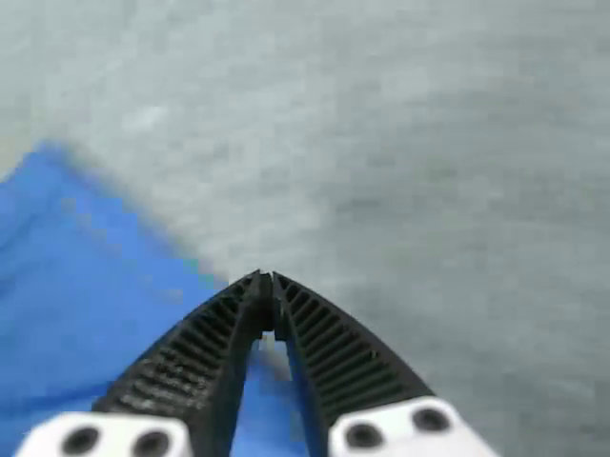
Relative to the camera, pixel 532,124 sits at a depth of 14.6 cm.
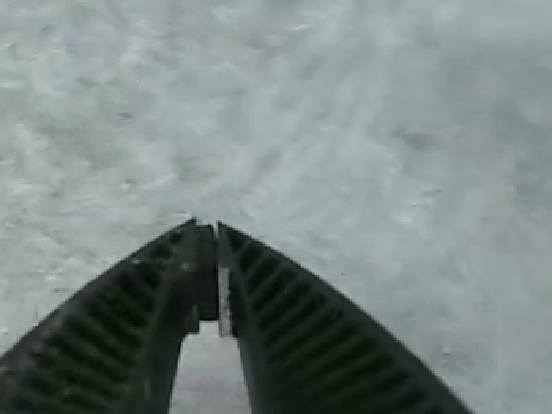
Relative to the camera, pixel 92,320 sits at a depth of 10.5 cm.
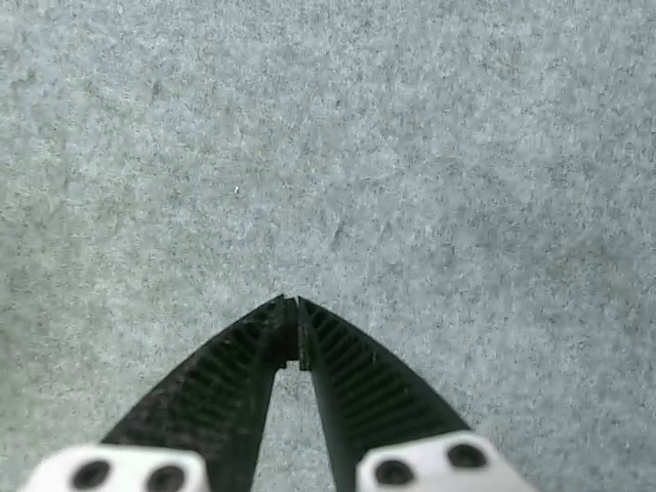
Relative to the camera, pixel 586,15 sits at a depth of 24.0 cm.
